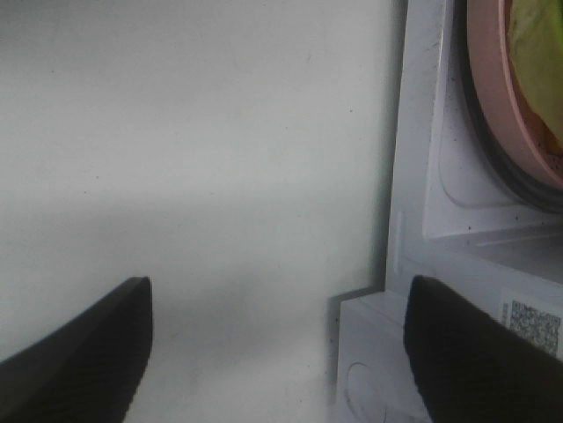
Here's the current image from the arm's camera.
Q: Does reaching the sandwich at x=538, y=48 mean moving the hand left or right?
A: right
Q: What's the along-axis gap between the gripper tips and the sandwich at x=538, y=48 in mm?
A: 146
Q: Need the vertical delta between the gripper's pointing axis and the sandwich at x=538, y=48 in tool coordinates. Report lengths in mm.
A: up: 61
